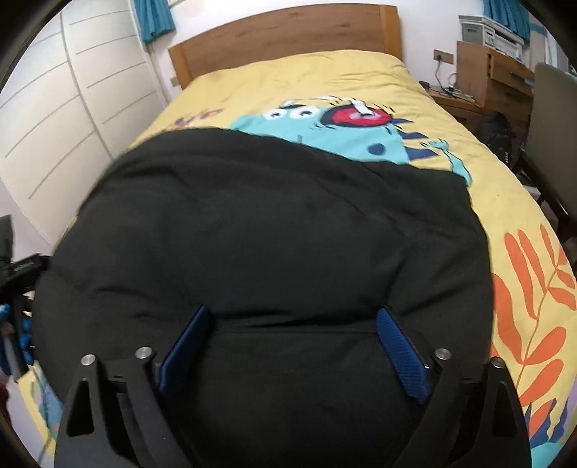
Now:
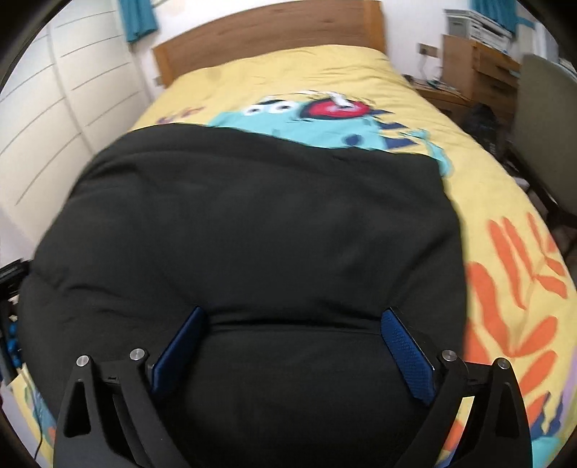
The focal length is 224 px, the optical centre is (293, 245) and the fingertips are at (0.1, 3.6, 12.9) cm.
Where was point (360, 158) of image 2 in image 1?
[390, 173]
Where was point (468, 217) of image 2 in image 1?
[487, 230]
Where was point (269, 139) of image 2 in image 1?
[298, 147]
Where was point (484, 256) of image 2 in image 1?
[501, 268]
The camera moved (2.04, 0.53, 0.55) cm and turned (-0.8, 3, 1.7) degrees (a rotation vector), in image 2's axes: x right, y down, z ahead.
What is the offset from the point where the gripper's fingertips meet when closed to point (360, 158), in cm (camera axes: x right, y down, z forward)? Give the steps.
Match in image 1: (390, 173)
Lens distortion: too large to triangulate
Depth ~ 14.8 cm
Right of the camera ~ 4.8 cm
Down from the camera ~ -6.3 cm
Offset = (right, down, depth) - fingertips = (4.8, -6.3, 14.8) - (0.1, 3.6, 12.9) = (4.7, -9.9, 1.9) cm
Between the fingers? no
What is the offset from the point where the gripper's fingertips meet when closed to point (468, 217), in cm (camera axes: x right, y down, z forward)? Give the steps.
Match in image 1: (487, 230)
Lens distortion: too large to triangulate
Depth ~ 22.6 cm
Right of the camera ~ 23.1 cm
Down from the camera ~ -3.7 cm
Offset = (right, down, depth) - fingertips = (23.1, -3.7, 22.6) - (0.1, 3.6, 12.9) = (23.0, -7.3, 9.7) cm
Between the fingers? no
